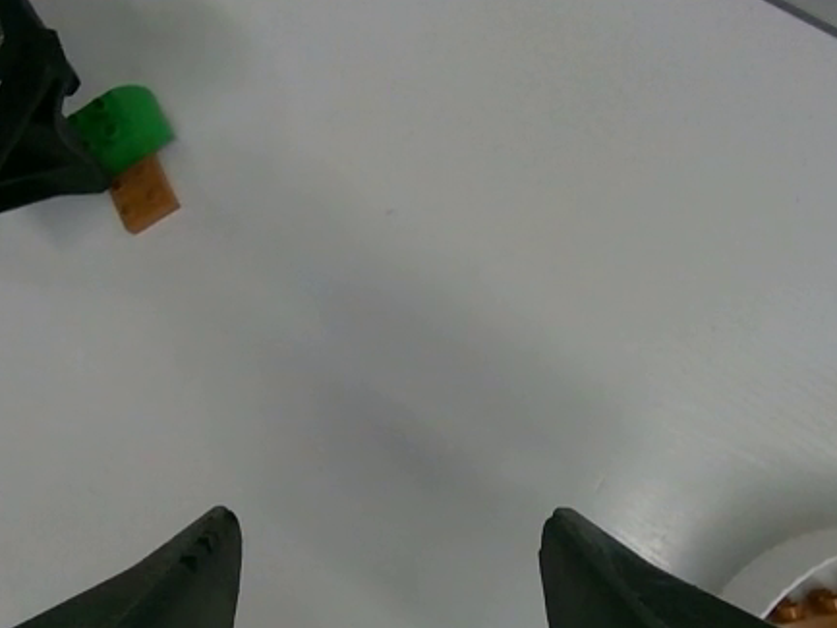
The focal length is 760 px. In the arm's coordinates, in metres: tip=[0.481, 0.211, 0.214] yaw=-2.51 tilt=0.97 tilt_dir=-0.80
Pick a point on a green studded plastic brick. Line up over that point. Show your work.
Green studded plastic brick: pixel (122, 124)
Going straight down, the gripper lands at: (487, 511)
Error right in the image ≈ -0.182 m
Error up in the image ≈ 0.201 m
Image right, in the arm's axes = (cos(yaw), sin(yaw)) = (cos(-2.51), sin(-2.51)) = (-0.807, -0.590)
Image up, in the arm's axes = (-sin(yaw), cos(yaw)) = (0.590, -0.807)
Move = error right × image right + error up × image up = -0.182 × (-0.807, -0.590) + 0.201 × (0.590, -0.807) = (0.265, -0.055) m
New position = tip + move = (0.481, 0.211) + (0.265, -0.055) = (0.746, 0.156) m
Distance to move = √(0.265² + (-0.055)²) = 0.271 m
Lined up before the move (within 0.02 m)? 0.271 ≥ 0.02, so no
